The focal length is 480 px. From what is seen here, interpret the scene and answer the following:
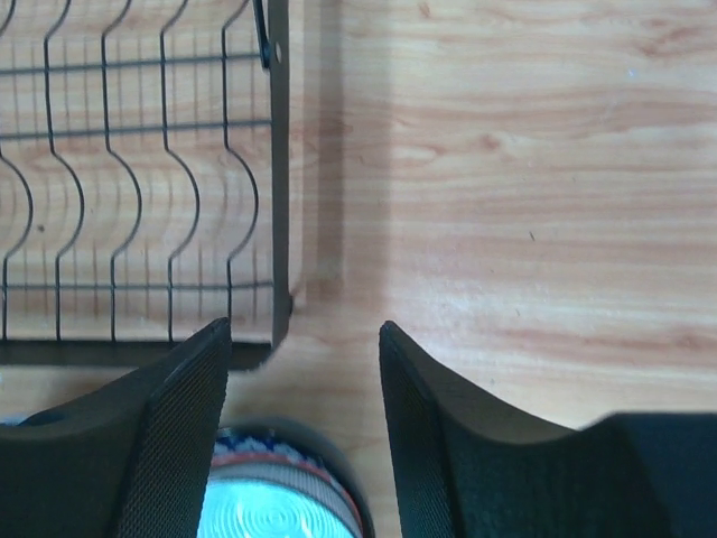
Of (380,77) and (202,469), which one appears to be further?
(380,77)

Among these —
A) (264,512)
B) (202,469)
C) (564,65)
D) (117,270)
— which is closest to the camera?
(202,469)

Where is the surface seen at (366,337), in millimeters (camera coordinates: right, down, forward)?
(4, 42, 295)

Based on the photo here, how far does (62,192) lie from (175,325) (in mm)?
113

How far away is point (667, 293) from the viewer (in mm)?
286

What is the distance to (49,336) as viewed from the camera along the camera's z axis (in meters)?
0.303

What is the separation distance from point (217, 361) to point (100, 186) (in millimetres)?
224

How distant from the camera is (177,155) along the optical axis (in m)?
0.289

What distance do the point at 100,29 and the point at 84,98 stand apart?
0.043m

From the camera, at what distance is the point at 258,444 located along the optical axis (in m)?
0.221

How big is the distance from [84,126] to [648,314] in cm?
35.7

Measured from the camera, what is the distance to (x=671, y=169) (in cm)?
28.0

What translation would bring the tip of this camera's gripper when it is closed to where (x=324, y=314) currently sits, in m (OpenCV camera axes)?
(-0.004, 0.009, 0.146)

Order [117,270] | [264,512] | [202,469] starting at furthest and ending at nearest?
[117,270] > [264,512] > [202,469]

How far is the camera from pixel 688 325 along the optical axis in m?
0.287

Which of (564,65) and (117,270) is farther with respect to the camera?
(117,270)

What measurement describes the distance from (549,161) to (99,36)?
28.1 centimetres

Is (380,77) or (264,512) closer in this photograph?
(264,512)

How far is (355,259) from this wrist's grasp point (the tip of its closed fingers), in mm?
145

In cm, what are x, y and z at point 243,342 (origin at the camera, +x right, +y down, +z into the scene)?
(-7.1, 4.5, 29.2)

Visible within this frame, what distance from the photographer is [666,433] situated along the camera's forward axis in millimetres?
35

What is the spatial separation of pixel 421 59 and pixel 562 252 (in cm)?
13.8

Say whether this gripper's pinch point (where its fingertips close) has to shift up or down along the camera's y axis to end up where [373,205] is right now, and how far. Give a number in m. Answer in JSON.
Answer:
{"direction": "up", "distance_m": 0.056}

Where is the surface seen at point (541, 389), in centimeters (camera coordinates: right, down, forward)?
(10.8, 7.1, 29.4)

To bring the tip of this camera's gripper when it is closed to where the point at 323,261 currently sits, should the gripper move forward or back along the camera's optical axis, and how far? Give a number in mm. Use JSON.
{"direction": "forward", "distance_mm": 143}

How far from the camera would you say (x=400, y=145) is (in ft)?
0.931

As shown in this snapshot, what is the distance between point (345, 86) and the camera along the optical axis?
0.282m
